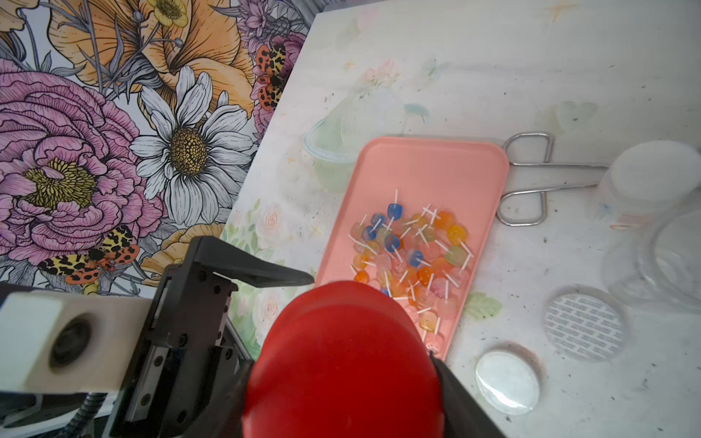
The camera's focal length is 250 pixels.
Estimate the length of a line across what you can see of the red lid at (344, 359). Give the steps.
Actual size: about 5.6 cm
Endpoints: (259, 359), (429, 359)
Size in pixels = 429 - 259 = 170 px
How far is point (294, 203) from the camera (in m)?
0.514
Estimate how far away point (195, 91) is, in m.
0.542
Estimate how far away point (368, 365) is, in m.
0.073
